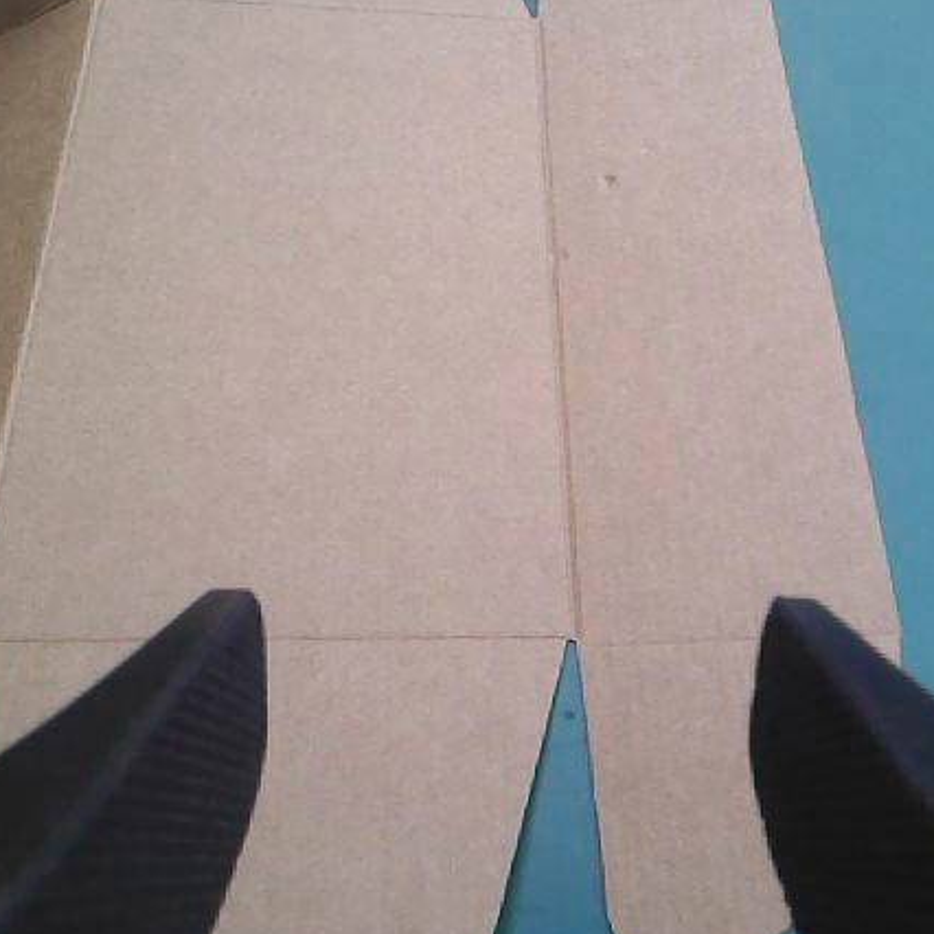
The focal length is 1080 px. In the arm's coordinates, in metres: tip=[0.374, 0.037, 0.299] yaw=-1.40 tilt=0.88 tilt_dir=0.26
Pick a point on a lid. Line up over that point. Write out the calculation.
Lid: at (305, 305)
Going straight down, the gripper lands at: (569, 875)
Gap right in the picture ≈ -0.095 m
Gap up in the picture ≈ 0.190 m
Picture right, in the arm's axes = (cos(yaw), sin(yaw)) = (cos(-1.40), sin(-1.40)) = (0.170, -0.985)
Picture up, in the arm's axes = (-sin(yaw), cos(yaw)) = (0.985, 0.170)
Move = gap right × picture right + gap up × picture up = -0.095 × (0.170, -0.985) + 0.190 × (0.985, 0.170) = (0.171, 0.126) m
New position = tip + move = (0.374, 0.037) + (0.171, 0.126) = (0.545, 0.163) m
Length of the move = √(0.171² + 0.126²) = 0.212 m
Lined up already (within 0.02 m)? 0.212 ≥ 0.02, so no
